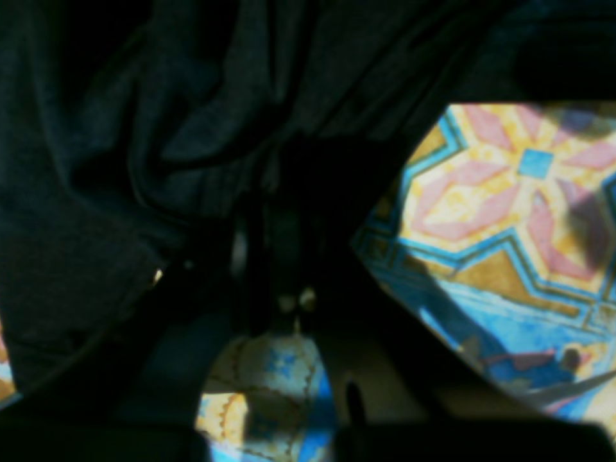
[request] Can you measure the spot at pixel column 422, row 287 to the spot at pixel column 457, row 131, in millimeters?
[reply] About 50 millimeters.
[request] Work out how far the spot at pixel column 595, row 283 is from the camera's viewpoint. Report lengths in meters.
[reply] About 0.116 meters.
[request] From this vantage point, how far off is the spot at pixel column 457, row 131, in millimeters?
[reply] About 108 millimeters.
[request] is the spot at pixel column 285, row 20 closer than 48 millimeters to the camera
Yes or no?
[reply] No.
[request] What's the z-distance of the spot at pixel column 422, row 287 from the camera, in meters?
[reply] About 0.119 meters.
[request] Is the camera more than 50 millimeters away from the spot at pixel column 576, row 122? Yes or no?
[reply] Yes.
